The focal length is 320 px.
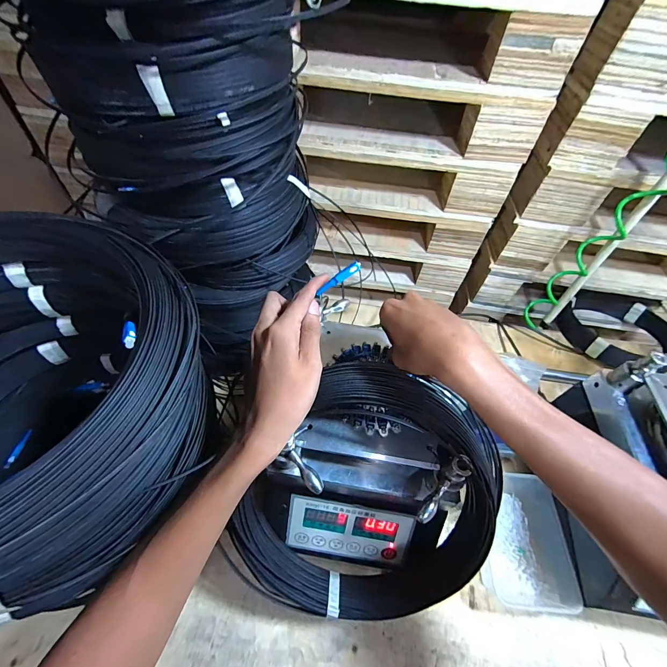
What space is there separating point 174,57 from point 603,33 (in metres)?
0.645

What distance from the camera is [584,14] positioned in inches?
18.40

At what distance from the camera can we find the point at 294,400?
28.4 cm

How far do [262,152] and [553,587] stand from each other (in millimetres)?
766

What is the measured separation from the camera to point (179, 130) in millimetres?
363

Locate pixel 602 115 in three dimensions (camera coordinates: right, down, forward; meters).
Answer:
(0.459, -0.371, 0.553)

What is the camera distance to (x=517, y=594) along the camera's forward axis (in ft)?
1.626

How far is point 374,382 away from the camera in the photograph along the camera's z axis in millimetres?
331

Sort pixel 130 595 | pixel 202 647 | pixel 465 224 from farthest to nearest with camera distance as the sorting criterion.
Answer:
pixel 465 224, pixel 202 647, pixel 130 595

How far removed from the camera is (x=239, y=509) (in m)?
0.359

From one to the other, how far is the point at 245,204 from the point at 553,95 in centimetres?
55.0

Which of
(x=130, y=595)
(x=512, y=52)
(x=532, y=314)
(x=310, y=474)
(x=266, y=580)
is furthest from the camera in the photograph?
(x=532, y=314)

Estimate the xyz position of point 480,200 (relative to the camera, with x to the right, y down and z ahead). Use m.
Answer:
(0.318, -0.288, 0.701)

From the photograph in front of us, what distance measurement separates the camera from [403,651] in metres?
0.448

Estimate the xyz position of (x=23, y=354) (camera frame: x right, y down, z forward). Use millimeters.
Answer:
(-392, 26, 410)

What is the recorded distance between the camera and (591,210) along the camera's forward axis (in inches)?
26.47

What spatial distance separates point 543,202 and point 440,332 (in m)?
0.593

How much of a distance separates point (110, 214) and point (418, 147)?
0.555m

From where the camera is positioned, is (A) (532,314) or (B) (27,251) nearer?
(B) (27,251)

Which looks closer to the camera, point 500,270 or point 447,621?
point 447,621

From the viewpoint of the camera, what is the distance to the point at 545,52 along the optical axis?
51.3 cm

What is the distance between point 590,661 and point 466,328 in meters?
0.561
